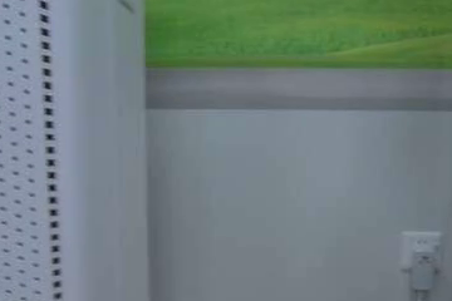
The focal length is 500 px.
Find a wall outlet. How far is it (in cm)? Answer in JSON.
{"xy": [427, 242], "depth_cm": 106.2}
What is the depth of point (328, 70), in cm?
102.4
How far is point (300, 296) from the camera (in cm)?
110.0
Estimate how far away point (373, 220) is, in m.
1.069
